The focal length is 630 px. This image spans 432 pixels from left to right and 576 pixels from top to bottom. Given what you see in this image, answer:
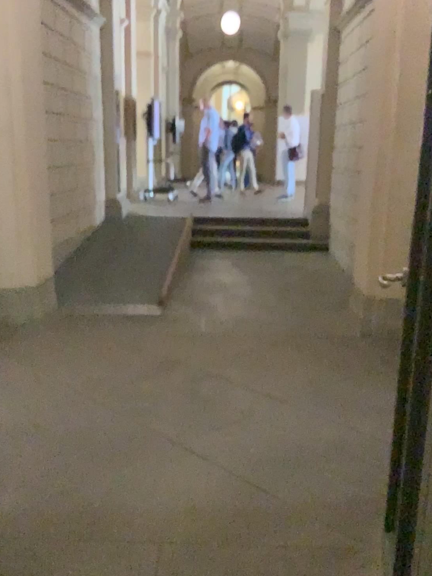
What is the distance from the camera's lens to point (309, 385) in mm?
3986

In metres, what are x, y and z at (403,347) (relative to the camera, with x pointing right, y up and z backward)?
(0.66, -0.21, -2.24)

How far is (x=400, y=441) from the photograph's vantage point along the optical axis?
6.68 feet

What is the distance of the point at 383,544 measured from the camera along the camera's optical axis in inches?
92.2

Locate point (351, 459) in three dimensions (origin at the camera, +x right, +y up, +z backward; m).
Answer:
(0.65, -0.82, -3.04)

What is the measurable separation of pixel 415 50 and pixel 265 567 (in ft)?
12.6

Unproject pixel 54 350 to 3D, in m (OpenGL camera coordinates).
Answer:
(-1.16, -0.45, -4.55)

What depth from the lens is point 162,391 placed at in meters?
3.86

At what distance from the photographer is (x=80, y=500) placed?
265 centimetres

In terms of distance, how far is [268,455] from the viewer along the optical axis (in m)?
3.07

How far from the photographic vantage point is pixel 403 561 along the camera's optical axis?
1.88 metres

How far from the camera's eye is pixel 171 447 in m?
3.14

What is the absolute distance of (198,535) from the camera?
2428mm

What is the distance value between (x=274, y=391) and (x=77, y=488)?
59.6 inches
